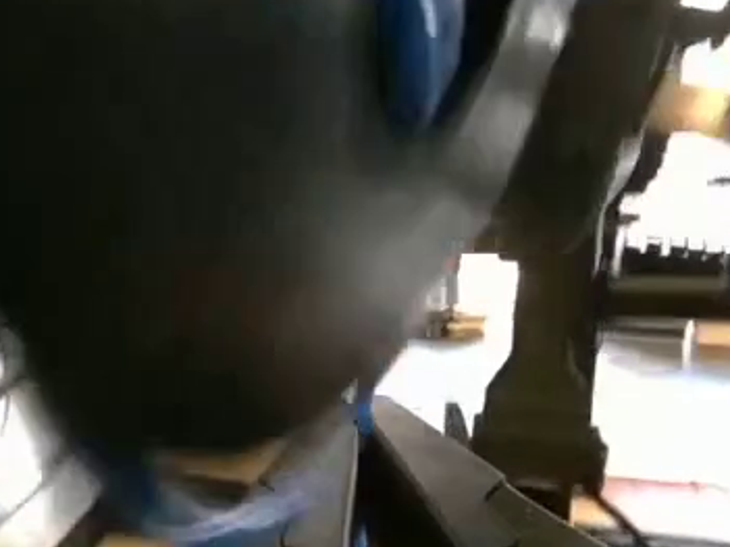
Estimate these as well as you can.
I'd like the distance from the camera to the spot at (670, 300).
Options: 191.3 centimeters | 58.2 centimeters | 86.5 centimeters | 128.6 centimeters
86.5 centimeters
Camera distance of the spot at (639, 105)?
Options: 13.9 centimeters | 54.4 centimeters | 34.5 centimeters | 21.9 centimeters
13.9 centimeters
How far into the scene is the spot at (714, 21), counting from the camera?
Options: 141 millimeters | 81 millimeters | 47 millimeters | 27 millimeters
141 millimeters
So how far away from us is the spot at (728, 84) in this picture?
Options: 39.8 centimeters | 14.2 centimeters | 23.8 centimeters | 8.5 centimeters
14.2 centimeters
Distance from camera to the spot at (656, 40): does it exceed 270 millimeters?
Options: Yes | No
No
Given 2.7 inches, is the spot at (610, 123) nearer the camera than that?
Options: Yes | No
No
